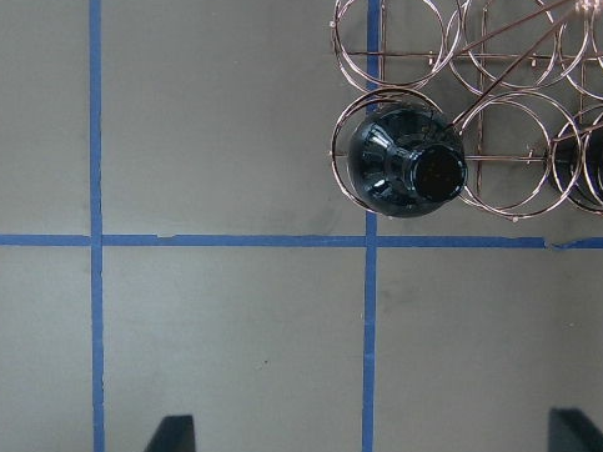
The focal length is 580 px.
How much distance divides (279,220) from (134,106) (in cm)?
16.1

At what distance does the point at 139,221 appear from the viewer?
521 mm

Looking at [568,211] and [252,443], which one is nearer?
[568,211]

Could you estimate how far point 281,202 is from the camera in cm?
51.3

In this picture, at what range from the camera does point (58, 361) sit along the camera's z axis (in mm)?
536

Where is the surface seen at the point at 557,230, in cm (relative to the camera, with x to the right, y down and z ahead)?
(22.5, 0.4, 50.3)

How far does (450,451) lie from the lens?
0.525 metres

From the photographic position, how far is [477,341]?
515mm

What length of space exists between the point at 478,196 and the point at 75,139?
357 millimetres

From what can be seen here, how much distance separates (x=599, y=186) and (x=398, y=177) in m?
0.178

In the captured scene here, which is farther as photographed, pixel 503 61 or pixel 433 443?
pixel 433 443

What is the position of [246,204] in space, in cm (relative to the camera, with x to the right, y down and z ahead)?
(-4.8, -1.9, 51.5)

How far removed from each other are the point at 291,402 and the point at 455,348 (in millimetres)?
155

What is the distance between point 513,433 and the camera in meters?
0.521

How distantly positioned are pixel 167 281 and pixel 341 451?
219 millimetres

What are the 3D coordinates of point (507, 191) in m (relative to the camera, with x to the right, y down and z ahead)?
(0.181, -0.030, 0.502)

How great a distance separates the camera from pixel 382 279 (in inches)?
20.26

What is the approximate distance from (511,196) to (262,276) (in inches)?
9.06

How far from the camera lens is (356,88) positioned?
0.501 meters

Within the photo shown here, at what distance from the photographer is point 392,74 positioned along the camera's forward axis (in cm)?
49.8
